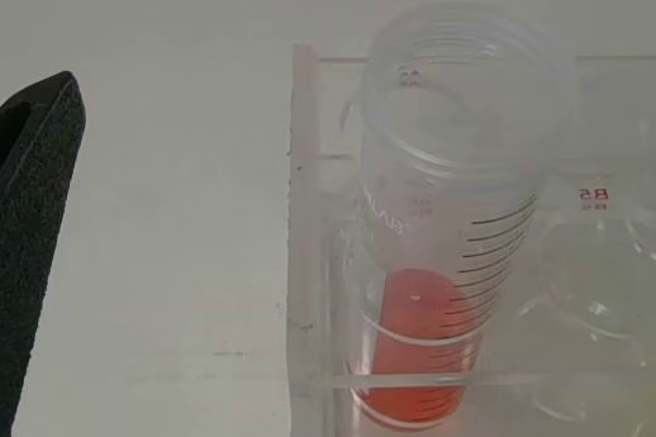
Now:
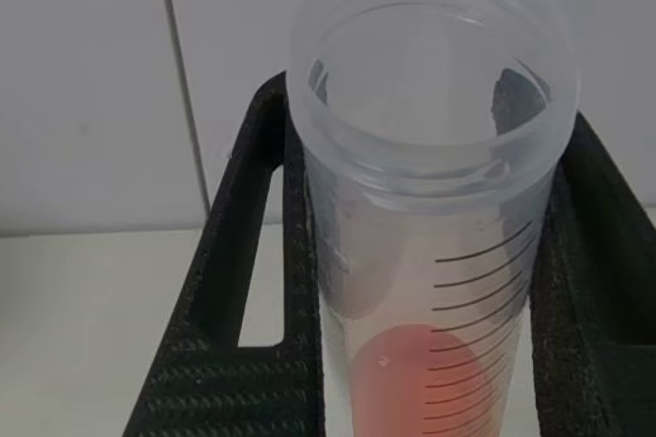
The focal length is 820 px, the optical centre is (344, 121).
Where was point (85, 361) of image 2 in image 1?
out of view
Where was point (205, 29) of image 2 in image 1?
out of view
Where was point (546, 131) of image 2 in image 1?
moved
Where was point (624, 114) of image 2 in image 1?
out of view
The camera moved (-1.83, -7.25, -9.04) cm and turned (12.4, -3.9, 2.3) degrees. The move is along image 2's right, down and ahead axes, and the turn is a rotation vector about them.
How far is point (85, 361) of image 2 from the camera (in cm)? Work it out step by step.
Same point in image 1: out of view, so can't triangulate
Estimated depth ~ 40.2 cm
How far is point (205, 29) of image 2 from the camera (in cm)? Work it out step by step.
Same point in image 1: out of view, so can't triangulate
Estimated depth ~ 40.4 cm
